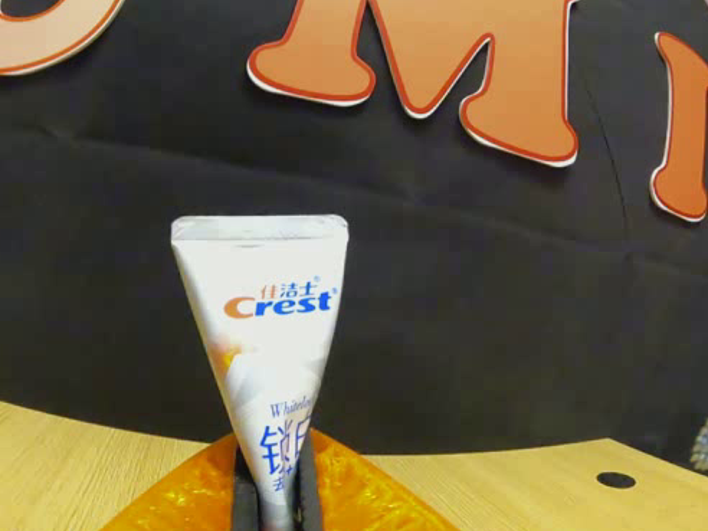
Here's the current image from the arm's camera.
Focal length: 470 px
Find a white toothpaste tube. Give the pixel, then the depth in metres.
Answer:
(265, 327), 0.092 metres
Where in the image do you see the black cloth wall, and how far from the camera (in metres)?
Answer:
(3, 212), 0.362 metres
